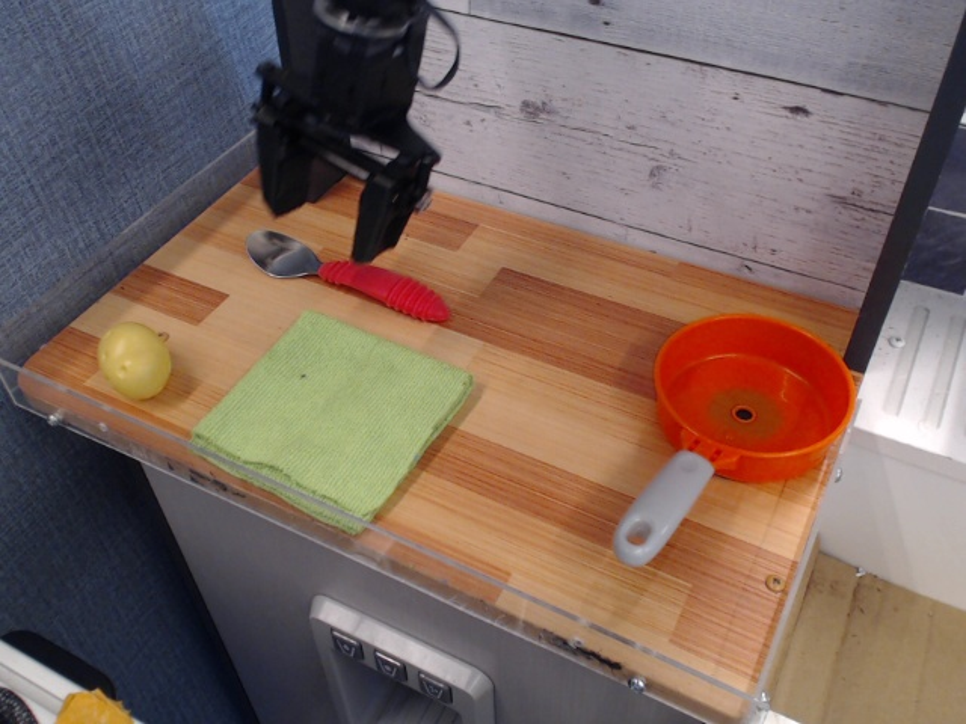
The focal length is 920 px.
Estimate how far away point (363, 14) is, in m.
0.380
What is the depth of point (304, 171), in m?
0.463
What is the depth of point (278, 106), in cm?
43.3
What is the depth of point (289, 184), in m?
0.458
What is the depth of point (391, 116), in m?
0.425
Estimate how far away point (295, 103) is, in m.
0.437
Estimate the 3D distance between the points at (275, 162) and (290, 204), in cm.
3.3
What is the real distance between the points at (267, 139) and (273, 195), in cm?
2.9
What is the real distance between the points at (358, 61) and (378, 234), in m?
0.078
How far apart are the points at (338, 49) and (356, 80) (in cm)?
1.5
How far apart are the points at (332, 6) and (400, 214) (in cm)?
10.1
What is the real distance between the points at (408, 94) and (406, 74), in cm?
1.2
